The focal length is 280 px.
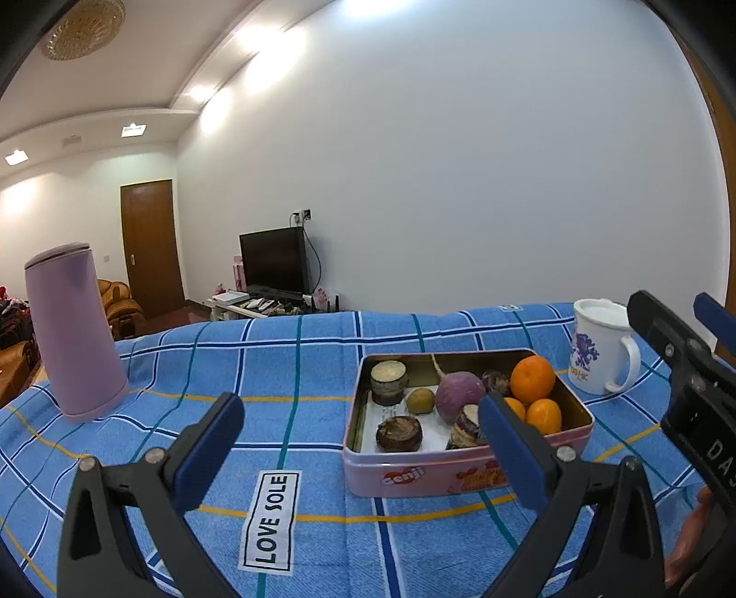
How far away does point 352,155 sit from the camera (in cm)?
147.6

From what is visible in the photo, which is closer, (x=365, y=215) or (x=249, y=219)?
(x=365, y=215)

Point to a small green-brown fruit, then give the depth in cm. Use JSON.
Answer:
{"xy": [420, 400], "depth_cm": 26.6}

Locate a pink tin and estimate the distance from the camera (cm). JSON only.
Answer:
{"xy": [460, 474], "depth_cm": 16.6}

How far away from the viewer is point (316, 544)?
0.136m

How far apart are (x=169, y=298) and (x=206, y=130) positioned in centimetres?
258.2

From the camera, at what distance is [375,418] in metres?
0.274

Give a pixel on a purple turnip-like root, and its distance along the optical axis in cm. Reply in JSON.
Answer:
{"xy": [458, 396], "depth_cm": 22.8}

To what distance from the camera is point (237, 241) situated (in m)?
2.487

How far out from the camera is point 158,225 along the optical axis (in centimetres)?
338.0

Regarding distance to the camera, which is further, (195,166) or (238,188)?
(195,166)

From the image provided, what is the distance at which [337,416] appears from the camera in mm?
282

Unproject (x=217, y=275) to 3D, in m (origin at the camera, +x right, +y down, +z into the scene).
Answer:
(-1.672, -0.455, 2.965)

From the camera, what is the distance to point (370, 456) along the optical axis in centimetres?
16.9

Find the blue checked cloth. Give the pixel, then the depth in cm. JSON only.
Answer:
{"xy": [295, 368], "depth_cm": 34.1}

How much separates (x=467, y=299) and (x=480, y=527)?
1.269 m

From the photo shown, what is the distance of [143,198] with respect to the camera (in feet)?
10.089

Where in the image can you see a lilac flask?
[74, 331]

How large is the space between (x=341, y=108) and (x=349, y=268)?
105.4 centimetres

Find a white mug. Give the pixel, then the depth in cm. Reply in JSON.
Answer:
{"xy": [598, 352], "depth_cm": 23.5}

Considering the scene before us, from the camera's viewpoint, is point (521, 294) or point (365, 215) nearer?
point (521, 294)

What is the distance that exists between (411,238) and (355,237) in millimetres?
373

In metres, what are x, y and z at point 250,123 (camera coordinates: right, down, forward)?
(-0.990, -1.724, 1.971)
